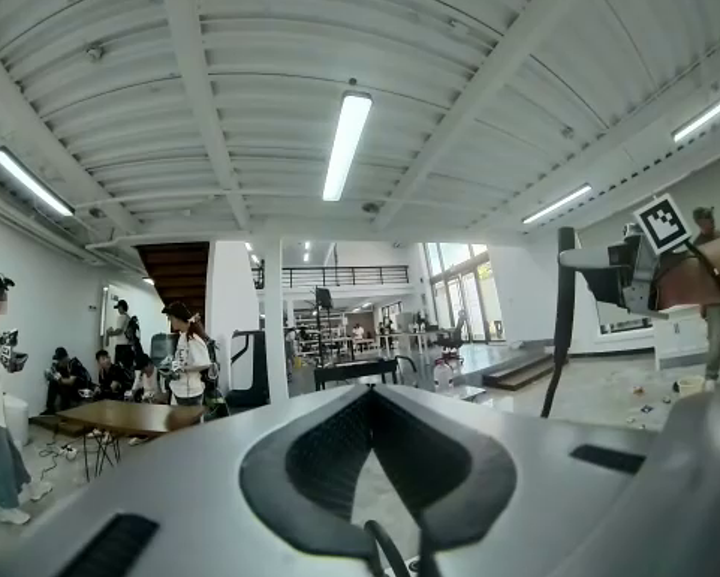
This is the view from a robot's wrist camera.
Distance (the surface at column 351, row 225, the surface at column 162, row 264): 335cm
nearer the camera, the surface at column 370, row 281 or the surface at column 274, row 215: The surface at column 274, row 215
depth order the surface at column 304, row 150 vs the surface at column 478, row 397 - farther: The surface at column 478, row 397
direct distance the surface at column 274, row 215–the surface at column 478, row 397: 406cm
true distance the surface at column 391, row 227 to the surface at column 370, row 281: 200cm
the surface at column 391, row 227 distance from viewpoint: 357cm
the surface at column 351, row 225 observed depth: 340cm
